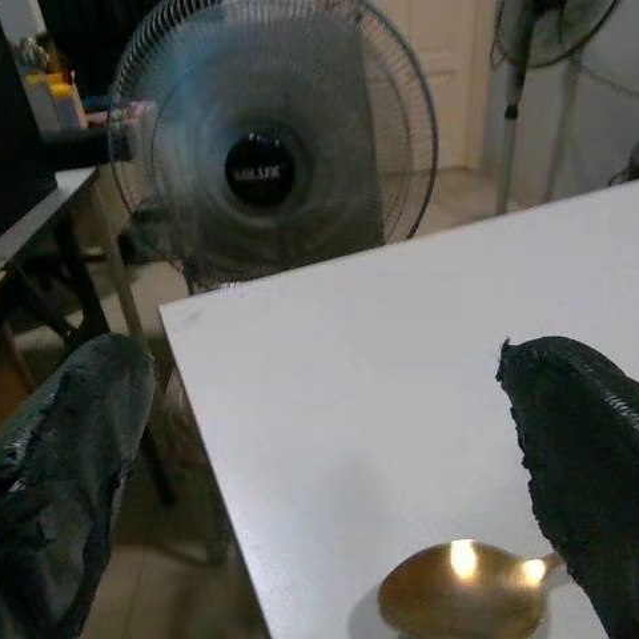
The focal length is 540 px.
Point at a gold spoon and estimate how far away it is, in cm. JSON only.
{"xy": [465, 586], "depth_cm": 19.3}
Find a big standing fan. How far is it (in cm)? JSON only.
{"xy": [270, 141], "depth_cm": 70.1}
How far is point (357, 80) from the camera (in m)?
0.701
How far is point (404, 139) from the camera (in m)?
0.713
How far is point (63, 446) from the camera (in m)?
0.069
